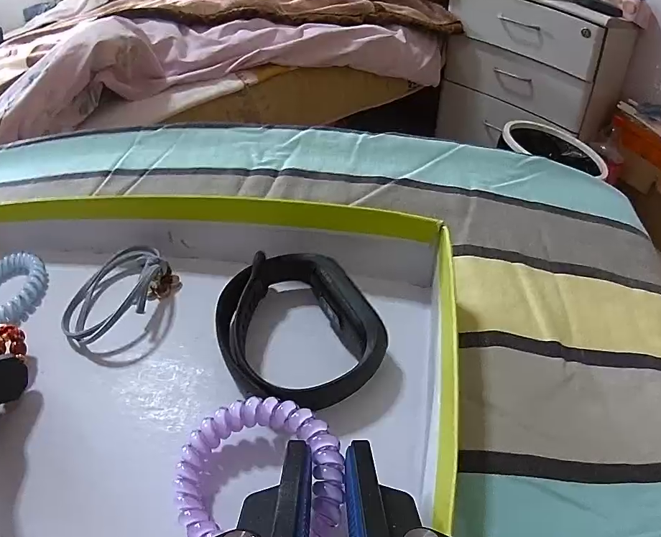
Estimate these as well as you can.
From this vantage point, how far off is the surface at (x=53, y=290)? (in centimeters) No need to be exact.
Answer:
19 cm, roughly.
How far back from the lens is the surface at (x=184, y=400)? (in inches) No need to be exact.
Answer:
Maybe 6 in.
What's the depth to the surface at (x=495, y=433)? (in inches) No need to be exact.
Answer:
It's about 5 in away.
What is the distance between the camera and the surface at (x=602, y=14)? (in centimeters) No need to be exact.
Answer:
The depth is 72 cm.
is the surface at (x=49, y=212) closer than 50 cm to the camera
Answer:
Yes
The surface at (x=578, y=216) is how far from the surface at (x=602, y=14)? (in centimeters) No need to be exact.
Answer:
85 cm
